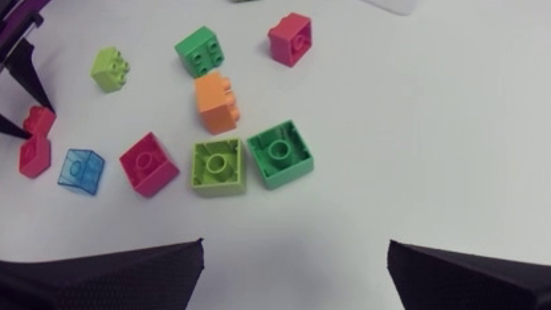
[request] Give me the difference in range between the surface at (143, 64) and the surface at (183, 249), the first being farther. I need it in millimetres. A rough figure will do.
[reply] 181 millimetres
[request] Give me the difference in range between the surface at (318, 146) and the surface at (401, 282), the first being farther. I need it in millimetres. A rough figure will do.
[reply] 118 millimetres
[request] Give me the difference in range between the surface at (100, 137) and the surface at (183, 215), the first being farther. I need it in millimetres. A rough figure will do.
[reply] 43 millimetres
